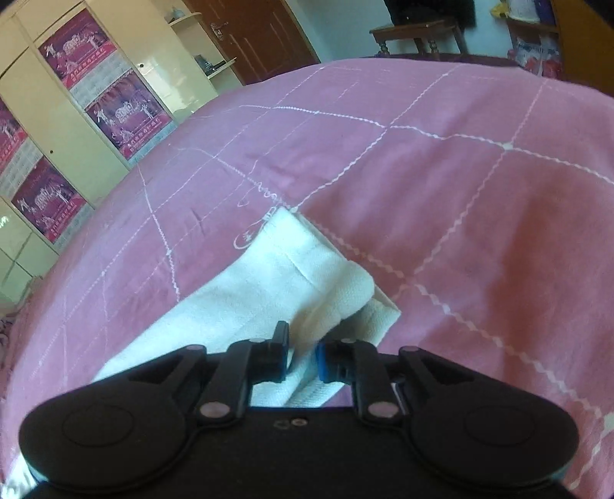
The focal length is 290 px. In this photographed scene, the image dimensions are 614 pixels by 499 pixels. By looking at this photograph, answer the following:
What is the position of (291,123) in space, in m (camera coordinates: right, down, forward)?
(-0.016, -0.215, 0.409)

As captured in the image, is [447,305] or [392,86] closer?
[447,305]

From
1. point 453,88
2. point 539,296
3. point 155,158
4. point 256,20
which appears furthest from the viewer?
point 256,20

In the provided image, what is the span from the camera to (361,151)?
27.3cm

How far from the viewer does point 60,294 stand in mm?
568

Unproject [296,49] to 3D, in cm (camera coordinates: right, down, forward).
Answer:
(-4.9, -204.7, 220.9)

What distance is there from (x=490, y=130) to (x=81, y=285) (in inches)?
28.29

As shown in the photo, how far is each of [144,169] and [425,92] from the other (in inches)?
38.11

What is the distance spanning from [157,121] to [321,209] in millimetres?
1776

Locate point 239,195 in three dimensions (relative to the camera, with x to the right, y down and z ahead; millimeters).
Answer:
(-79, -85, 354)

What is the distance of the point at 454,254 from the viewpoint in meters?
0.145

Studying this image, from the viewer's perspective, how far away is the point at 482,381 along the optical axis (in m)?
0.060

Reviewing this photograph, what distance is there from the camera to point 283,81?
1.976ft

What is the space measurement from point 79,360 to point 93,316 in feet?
0.265

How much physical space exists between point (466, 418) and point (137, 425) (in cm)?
7.1

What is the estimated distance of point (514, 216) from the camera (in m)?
0.136

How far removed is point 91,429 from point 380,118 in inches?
14.01

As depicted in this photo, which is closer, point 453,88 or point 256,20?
point 453,88

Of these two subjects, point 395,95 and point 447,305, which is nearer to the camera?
point 447,305

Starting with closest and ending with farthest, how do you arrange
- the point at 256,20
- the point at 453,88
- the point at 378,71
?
1. the point at 453,88
2. the point at 378,71
3. the point at 256,20

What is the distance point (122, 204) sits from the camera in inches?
29.29

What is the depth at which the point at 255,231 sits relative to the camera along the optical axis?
0.932ft

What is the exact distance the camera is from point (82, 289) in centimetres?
46.8
